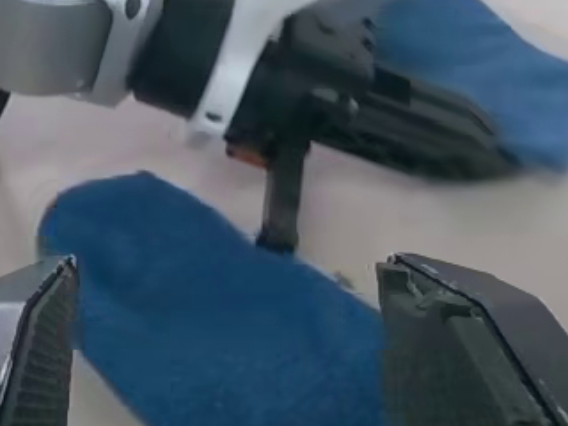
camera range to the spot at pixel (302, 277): 0.230 m.
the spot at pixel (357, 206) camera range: 0.266 m.
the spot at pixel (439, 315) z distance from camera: 0.083 m.
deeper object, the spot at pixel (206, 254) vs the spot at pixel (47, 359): The spot at pixel (206, 254).
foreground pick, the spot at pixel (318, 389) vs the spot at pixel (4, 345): The spot at pixel (4, 345).
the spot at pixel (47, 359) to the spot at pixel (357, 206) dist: 0.199 m.
